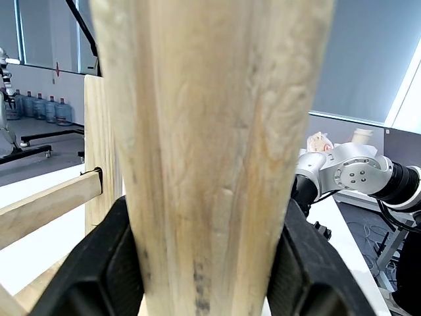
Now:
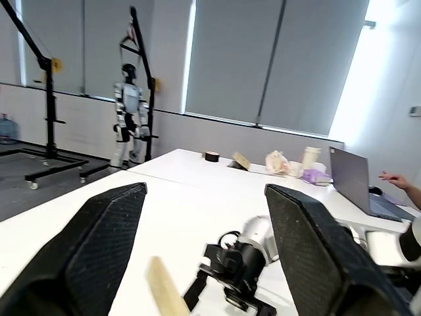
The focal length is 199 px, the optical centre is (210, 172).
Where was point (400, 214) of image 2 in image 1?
out of view
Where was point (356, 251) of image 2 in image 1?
on the gripper
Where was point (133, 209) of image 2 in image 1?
on the gripper
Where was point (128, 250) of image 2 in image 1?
on the gripper
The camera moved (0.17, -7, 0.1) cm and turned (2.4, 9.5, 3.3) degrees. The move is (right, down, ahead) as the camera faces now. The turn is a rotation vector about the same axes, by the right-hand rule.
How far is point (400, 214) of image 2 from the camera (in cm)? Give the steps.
In image 1: out of view, so can't triangulate
Depth by eye ~ 87.3 cm
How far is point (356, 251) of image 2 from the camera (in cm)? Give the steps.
In image 1: it moves with the camera, so can't triangulate
Depth by eye ~ 5.3 cm
